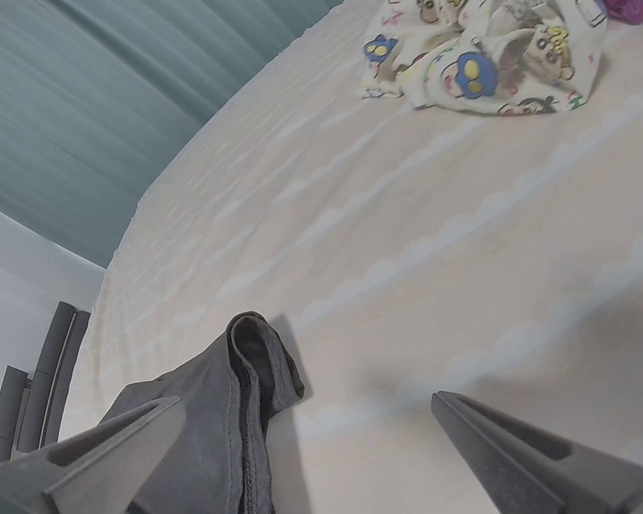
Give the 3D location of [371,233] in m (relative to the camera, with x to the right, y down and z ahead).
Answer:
(0.038, -0.017, 0.204)

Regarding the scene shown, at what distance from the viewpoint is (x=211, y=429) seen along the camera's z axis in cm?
17.4

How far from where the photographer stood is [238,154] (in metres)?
0.500

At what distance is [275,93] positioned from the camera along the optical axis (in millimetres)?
583

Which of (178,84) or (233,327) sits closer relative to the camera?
(233,327)

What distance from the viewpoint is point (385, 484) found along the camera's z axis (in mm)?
114

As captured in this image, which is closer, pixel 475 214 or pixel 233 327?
pixel 475 214

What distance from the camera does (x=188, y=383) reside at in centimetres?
21.1

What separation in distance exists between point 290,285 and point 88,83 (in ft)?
5.782

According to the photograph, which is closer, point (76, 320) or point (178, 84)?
point (178, 84)

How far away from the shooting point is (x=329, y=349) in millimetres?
177

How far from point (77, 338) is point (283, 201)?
2362 millimetres

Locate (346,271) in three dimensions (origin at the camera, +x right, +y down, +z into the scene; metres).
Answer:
(0.019, 0.011, 0.201)

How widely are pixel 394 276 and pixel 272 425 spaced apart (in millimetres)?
129

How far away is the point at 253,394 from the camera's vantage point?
0.567 ft

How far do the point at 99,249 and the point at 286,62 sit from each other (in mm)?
2176

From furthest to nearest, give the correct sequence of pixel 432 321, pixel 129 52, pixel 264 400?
pixel 129 52 > pixel 264 400 > pixel 432 321

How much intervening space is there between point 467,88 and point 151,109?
1.641 meters

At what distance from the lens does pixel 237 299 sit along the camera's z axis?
0.865ft

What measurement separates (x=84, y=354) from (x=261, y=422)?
0.868 m

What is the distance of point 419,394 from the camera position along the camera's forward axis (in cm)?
13.1

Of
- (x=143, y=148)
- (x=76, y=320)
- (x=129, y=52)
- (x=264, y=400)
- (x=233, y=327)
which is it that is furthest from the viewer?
(x=76, y=320)

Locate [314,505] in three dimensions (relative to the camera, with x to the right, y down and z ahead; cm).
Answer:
(-0.2, 14.7, 12.6)
